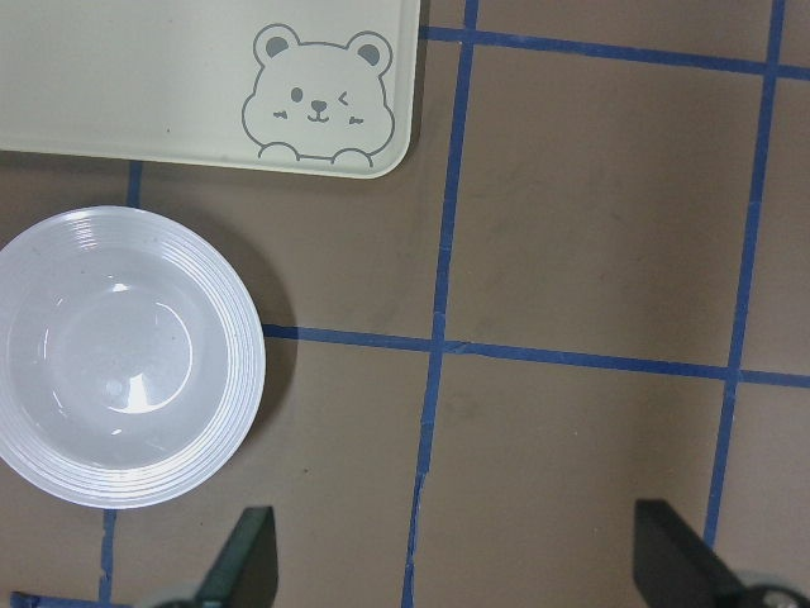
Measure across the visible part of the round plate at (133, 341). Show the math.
True size ~ 22.2 cm
Opposite edges: (132, 209), (132, 507)
Size in pixels = 507 - 209 = 298 px
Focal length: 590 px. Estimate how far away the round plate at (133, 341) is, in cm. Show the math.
Depth = focal length * true size / size in pixels = 590 * 22.2 / 298 = 44.0 cm
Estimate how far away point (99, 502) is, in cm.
44.1
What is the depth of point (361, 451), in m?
0.471
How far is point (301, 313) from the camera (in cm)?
46.3
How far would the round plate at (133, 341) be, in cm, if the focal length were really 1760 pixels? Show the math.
Depth = focal length * true size / size in pixels = 1760 * 22.2 / 298 = 131.1 cm
